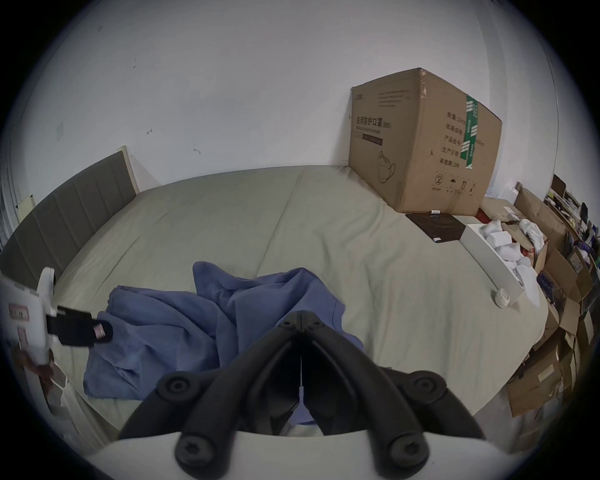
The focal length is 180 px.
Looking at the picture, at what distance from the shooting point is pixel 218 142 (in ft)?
2.822

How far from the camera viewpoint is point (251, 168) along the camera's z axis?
0.986 m

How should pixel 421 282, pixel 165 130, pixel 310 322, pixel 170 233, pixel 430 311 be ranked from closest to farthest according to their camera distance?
pixel 310 322 → pixel 430 311 → pixel 421 282 → pixel 170 233 → pixel 165 130

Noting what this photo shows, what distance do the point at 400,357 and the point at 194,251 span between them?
48.1 cm

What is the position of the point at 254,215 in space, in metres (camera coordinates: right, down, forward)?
(-0.138, -0.076, 0.524)

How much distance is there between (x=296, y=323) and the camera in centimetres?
9.3

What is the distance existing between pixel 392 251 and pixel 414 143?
1.103 feet

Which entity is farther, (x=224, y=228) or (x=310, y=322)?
(x=224, y=228)

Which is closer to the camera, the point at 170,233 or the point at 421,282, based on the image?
the point at 421,282

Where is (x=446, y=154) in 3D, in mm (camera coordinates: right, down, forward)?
(484, -283, 411)

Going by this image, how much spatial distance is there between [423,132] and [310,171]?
0.596 meters

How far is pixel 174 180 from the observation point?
0.945 m

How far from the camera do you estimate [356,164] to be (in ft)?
2.914

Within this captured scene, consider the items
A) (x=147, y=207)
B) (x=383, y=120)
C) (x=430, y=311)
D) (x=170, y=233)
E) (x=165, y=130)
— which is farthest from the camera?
(x=165, y=130)

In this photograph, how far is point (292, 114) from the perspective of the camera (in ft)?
2.665

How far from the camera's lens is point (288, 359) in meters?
0.074

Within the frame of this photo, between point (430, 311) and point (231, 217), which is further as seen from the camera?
point (231, 217)

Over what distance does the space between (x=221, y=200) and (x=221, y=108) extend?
1.959ft

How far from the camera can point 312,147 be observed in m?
0.943

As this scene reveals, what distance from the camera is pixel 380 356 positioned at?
0.208 meters

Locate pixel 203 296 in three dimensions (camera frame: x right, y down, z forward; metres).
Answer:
(-0.169, 0.097, 0.272)

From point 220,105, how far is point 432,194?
1102mm

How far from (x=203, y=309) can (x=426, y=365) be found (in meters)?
0.369
